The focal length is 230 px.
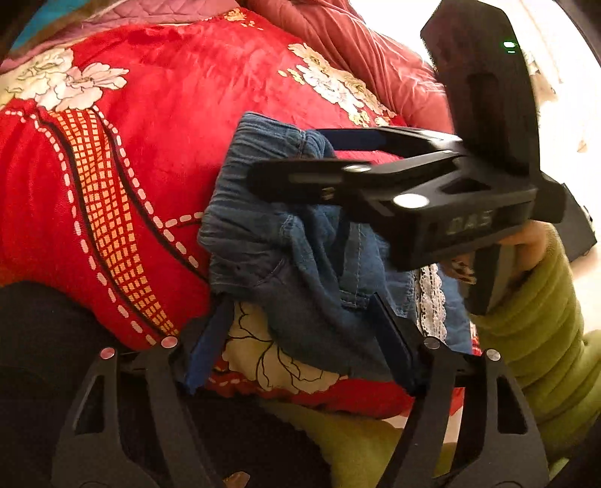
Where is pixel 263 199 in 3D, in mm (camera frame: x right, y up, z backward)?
(-15, 17, -93)

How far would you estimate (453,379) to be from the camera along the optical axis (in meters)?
0.050

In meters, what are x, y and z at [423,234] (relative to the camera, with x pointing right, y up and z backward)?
(0.032, 0.002, -0.054)

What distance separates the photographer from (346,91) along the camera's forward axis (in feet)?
1.394

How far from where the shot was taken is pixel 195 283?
101 mm

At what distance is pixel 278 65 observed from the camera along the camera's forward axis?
11.68 inches

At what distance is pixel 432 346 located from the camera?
0.067 metres

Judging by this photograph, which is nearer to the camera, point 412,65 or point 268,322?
point 268,322

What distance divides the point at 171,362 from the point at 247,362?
0.055 meters

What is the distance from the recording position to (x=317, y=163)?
0.085 meters

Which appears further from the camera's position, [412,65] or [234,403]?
[412,65]

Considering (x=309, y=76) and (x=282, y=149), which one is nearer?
(x=282, y=149)

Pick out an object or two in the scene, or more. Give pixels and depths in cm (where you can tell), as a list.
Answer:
- red flowered blanket (157, 124): 12.2 cm
- blue denim pants (300, 258): 9.0 cm
- green sleeve (533, 338)

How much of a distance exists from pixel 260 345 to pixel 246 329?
0.039 ft

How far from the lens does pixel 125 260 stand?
0.085 meters

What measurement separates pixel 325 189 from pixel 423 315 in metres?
0.169

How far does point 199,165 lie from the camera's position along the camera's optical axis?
130 mm

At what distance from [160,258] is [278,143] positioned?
0.079m
